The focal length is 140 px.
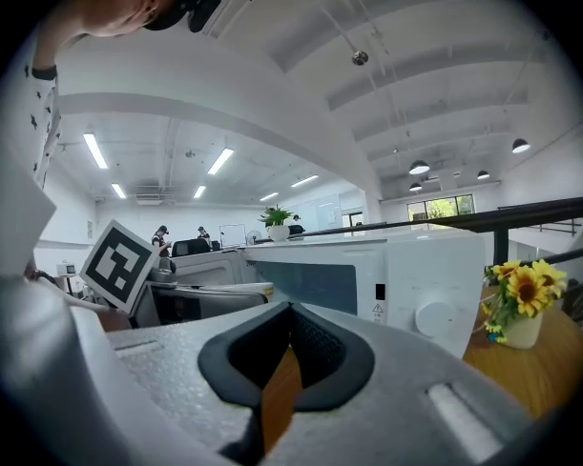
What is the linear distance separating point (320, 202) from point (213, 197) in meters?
4.085

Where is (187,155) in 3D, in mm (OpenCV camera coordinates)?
(-2051, -1526, 2291)

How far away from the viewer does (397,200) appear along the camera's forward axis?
181.38 inches

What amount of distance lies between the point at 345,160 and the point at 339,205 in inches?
87.73

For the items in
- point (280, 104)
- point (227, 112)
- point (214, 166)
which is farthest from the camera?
point (214, 166)

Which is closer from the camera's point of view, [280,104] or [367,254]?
[367,254]

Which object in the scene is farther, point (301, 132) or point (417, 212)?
point (417, 212)

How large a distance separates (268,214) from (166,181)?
5589mm

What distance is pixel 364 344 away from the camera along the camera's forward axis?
5.2 cm

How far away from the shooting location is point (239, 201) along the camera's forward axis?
5560mm

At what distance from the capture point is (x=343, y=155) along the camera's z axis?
8.971ft

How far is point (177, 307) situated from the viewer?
0.098m

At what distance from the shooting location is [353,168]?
3119 mm

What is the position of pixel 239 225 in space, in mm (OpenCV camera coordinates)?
(-2098, -313, 5683)

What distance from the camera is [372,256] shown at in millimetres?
162

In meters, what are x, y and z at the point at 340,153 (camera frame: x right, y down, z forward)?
(0.987, -1.619, 2.641)

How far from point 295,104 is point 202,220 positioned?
511.9cm

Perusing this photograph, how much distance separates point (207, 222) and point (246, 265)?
585.1 cm

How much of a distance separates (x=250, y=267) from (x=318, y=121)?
2.761m

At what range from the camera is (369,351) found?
48 mm

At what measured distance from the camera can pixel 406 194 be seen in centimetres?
439.0

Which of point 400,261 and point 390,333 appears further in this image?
point 400,261

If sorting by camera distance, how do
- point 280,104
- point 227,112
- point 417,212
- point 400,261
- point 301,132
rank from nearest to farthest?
point 400,261
point 227,112
point 280,104
point 301,132
point 417,212
